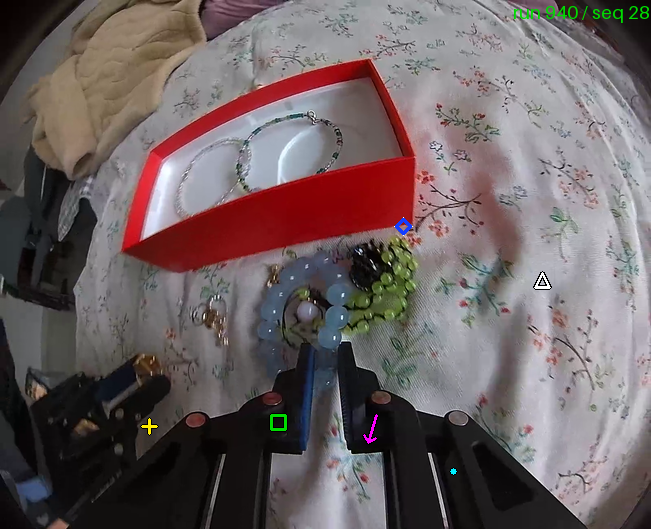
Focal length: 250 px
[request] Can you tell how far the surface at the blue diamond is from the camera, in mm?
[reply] roughly 134 mm
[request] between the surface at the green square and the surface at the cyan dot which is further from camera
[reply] the surface at the green square
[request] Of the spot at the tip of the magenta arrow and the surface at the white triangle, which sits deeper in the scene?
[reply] the surface at the white triangle
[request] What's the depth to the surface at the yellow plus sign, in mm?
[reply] roughly 153 mm
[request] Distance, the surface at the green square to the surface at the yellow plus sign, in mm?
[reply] roughly 179 mm
